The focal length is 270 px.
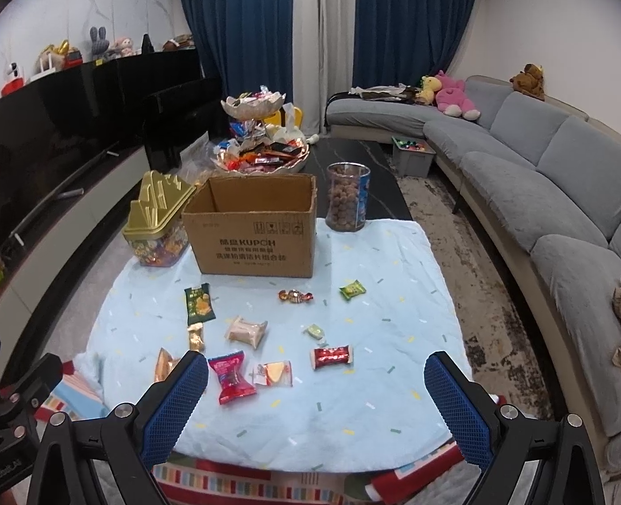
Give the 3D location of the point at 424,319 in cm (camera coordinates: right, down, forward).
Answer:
(19.9, 11.5, 43.6)

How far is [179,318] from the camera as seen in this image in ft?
1.482

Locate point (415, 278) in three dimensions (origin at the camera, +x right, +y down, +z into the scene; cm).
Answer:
(20.7, 5.0, 51.2)

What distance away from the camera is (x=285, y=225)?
441mm

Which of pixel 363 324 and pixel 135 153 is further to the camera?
pixel 135 153

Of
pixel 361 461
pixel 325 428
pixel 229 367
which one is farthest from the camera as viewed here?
pixel 229 367

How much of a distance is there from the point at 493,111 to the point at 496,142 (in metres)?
0.494

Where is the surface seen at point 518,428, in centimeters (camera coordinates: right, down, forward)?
(6.2, 5.0, 5.0)

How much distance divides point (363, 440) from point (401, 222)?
51.8 centimetres

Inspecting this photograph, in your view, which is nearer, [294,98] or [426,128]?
[426,128]

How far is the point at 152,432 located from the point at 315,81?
2790mm

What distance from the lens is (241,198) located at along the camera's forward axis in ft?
1.892

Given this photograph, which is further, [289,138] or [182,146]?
[182,146]

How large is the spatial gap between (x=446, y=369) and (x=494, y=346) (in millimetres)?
980

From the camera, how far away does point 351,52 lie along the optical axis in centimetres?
215.2

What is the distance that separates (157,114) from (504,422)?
2058 millimetres

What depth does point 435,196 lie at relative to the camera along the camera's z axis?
1.603m

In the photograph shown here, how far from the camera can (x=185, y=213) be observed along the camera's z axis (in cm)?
44.0

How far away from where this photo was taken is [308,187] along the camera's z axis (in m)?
0.549

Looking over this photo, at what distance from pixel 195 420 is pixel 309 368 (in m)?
0.189

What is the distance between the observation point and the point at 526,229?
738 mm

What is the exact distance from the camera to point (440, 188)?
5.525 feet

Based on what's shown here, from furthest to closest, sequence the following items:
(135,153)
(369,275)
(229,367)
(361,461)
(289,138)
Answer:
(135,153), (289,138), (369,275), (229,367), (361,461)
